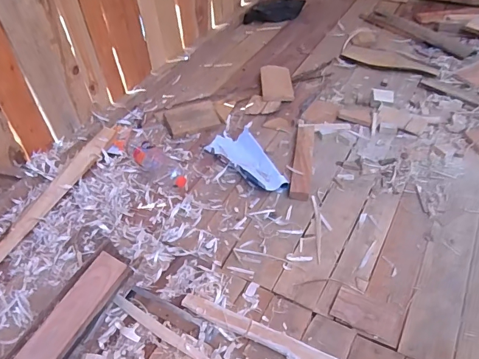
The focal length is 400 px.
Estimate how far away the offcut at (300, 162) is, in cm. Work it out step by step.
Edge pixels: (304, 124), (299, 200)
True span ≈ 20.4 cm
Apparent span = √((304 - 299)² + (200 - 124)²) = 76 px
Distance from the camera = focal length · true span / apparent span = 400 · 20.4 / 76 = 107.4 cm
